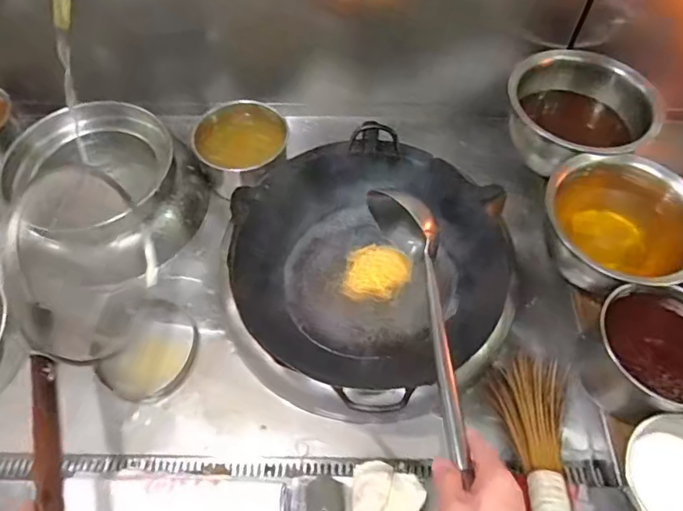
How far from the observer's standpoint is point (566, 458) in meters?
0.837

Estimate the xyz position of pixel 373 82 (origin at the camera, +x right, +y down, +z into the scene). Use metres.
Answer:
(0.085, -0.456, 1.349)

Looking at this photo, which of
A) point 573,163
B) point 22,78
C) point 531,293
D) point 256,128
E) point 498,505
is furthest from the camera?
point 22,78

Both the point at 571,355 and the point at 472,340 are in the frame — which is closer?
the point at 472,340

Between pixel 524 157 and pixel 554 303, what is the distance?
31.3 cm

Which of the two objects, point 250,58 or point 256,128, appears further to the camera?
point 250,58

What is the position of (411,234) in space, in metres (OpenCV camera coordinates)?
(0.106, -0.032, 0.774)

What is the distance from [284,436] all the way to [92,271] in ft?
1.582

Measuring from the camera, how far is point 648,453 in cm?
74.0

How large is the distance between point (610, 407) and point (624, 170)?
1.267ft

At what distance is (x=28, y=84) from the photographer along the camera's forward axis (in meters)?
1.245

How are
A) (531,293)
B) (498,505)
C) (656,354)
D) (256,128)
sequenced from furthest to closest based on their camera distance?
(256,128) > (531,293) > (656,354) > (498,505)

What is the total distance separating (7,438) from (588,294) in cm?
103.1

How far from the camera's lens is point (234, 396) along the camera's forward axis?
0.877 meters

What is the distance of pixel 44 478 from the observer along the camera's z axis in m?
0.565

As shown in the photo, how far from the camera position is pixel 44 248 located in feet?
3.006

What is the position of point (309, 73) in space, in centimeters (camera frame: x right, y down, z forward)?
(-8.5, -47.7, 133.7)

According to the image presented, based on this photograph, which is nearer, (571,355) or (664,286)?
(664,286)

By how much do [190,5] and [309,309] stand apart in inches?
30.66

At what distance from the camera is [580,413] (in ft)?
2.806

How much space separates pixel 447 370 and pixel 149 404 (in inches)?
20.77

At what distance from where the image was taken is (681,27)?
1.094m

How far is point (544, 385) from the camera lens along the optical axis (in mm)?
809
